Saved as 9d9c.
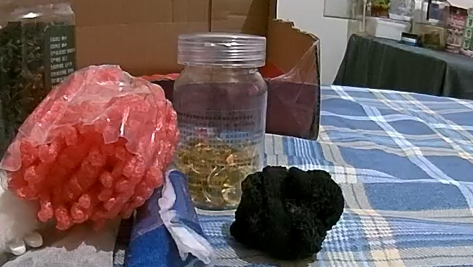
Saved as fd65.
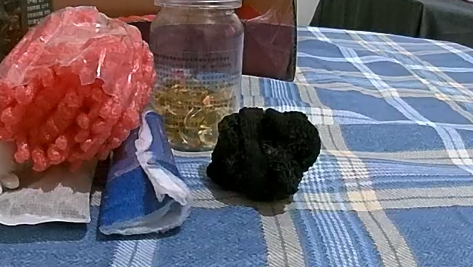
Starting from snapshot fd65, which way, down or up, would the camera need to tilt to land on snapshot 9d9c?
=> up
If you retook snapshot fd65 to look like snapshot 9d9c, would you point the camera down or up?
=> up
